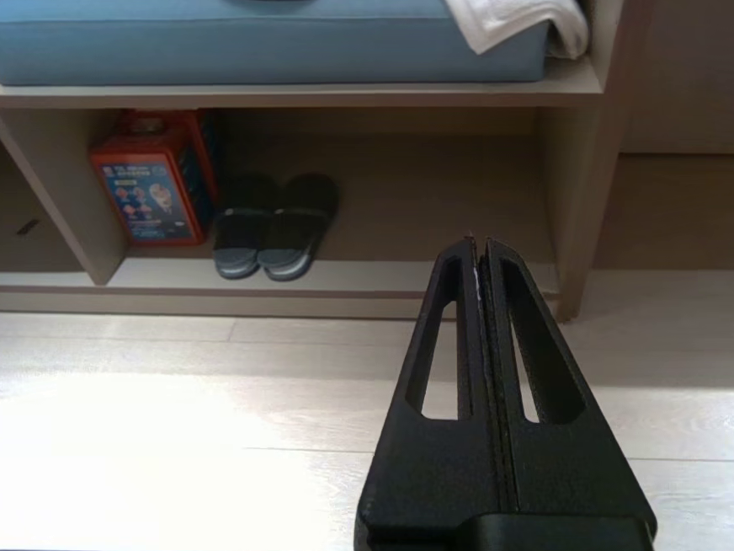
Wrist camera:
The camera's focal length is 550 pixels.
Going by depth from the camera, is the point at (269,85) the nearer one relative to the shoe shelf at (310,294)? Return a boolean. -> true
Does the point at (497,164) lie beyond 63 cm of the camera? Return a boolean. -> true
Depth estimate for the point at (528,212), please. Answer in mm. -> Close to 1022 mm.
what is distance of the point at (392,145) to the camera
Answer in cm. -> That's 123.1 cm.
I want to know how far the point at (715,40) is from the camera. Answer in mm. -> Its depth is about 1041 mm.
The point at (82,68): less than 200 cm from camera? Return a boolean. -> true
